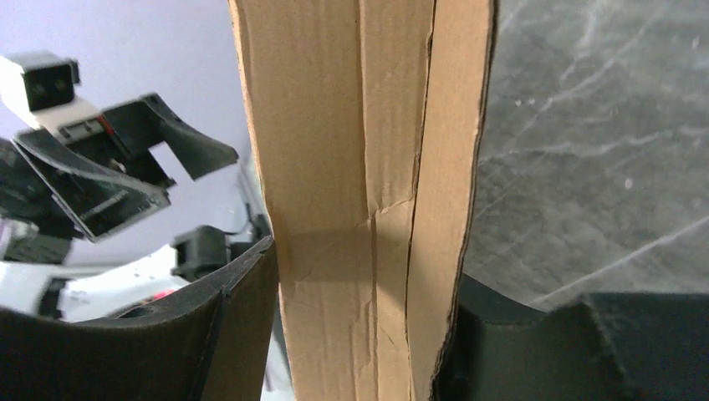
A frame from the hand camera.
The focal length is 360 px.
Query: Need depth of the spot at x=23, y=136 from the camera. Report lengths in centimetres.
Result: 27.6 cm
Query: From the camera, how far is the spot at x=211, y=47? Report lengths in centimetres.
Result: 67.7 cm
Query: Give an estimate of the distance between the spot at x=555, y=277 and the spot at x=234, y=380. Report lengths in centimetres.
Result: 21.1 cm
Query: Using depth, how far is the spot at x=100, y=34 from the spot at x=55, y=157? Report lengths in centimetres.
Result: 43.7 cm
